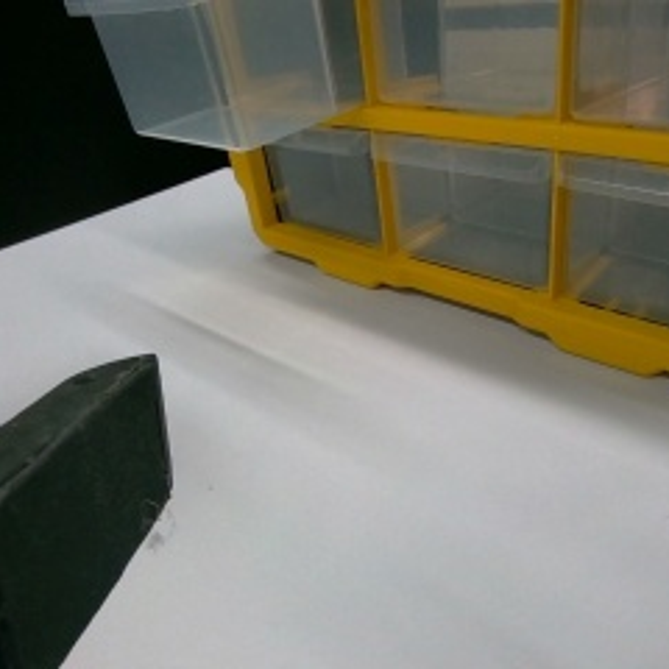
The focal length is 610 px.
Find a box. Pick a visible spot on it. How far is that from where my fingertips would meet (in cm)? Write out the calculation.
Where the fingertips would meet: pixel (456, 369), depth ≈ 11.2 cm
Box: pixel (235, 71), depth ≈ 29.9 cm
Ahead = object depth − fingertip depth = 29.9 − 11.2 = 18.7 cm
Right of the fingertips ≈ -9.5 cm
Down from the fingertips ≈ -13.7 cm
Straight-line distance = √(ahead² + right² + down²) = √(18.7² + (-9.5)² + (-13.7)²) = 25.1 cm
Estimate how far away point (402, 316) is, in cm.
38.3
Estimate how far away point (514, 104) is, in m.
0.30
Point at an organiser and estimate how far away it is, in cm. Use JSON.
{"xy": [321, 160], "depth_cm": 40.9}
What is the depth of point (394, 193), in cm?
37.9
